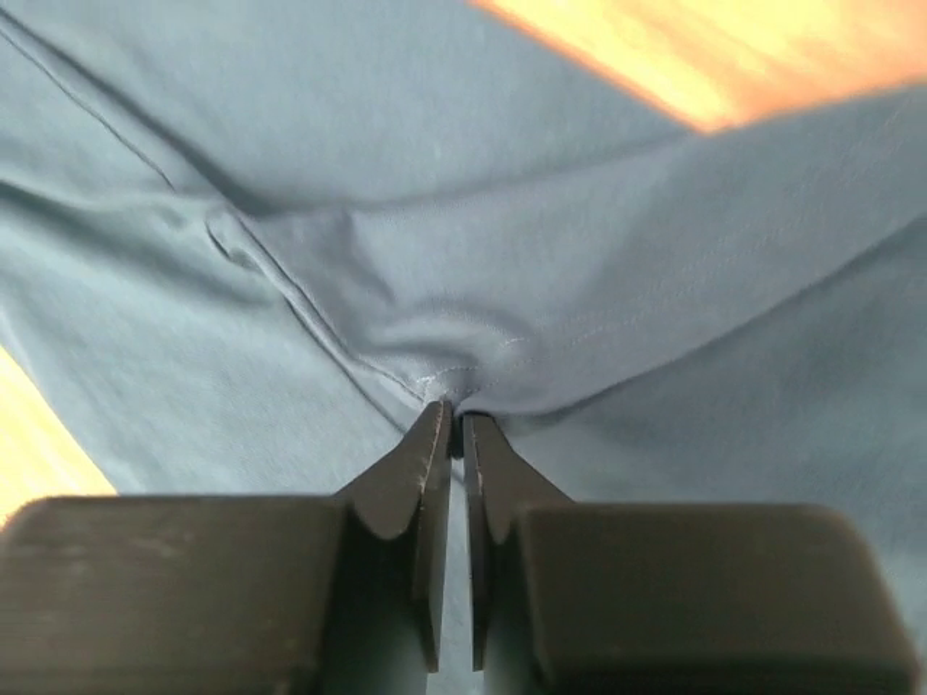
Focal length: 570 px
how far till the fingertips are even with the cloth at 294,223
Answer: Roughly 6.8 cm.
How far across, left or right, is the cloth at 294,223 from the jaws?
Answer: 5.4 cm to the left.
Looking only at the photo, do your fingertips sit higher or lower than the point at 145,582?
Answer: Higher.
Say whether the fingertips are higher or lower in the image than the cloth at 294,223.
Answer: Lower.
